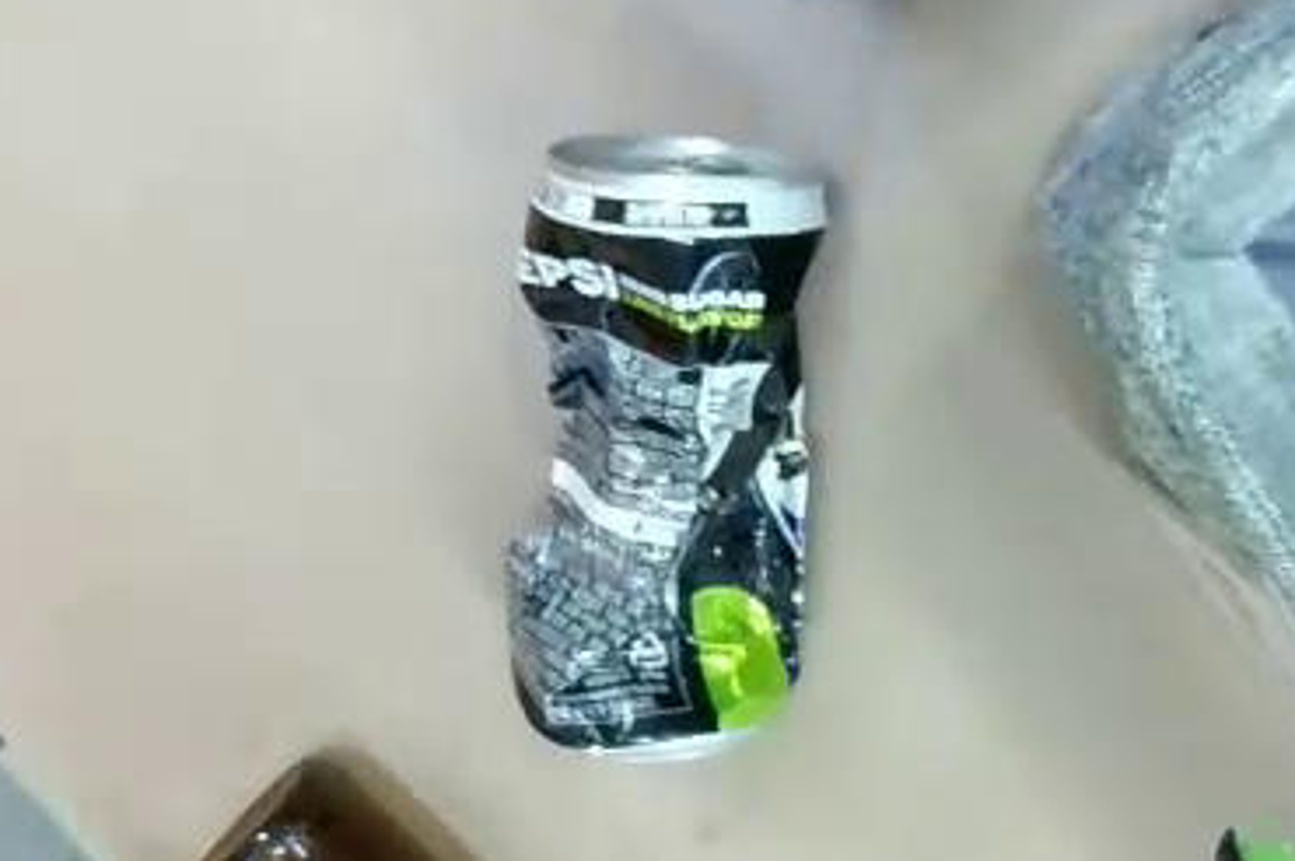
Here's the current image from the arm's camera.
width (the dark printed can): 5.1 centimetres
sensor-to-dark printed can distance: 21.3 centimetres
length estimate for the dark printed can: 12.6 centimetres
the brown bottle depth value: 30.6 centimetres
